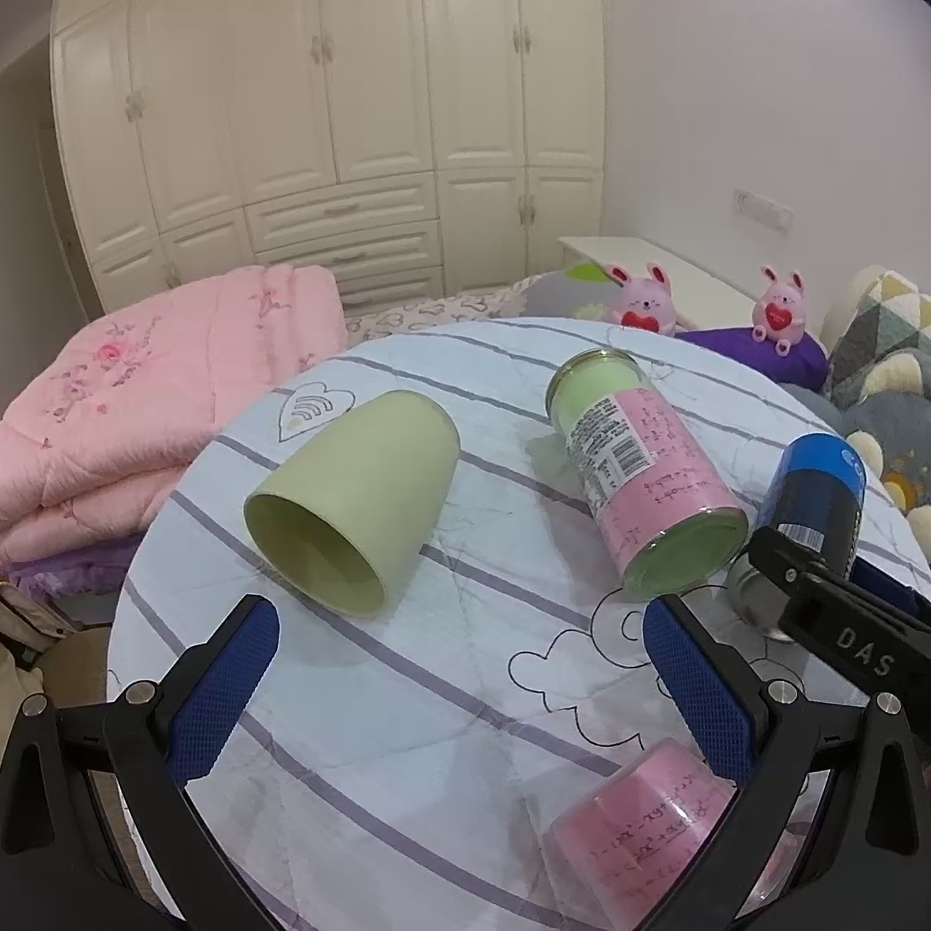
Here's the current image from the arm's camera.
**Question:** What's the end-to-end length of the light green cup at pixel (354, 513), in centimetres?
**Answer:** About 12.1 cm, I think.

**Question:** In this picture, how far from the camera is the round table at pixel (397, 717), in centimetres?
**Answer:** 16.6 cm or so.

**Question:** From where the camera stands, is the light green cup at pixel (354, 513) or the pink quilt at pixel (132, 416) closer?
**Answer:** The light green cup is nearer.

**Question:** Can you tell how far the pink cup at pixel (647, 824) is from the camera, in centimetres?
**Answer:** It's about 8.8 cm away.

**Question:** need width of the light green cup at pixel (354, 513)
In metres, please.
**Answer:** The light green cup at pixel (354, 513): about 0.070 m.

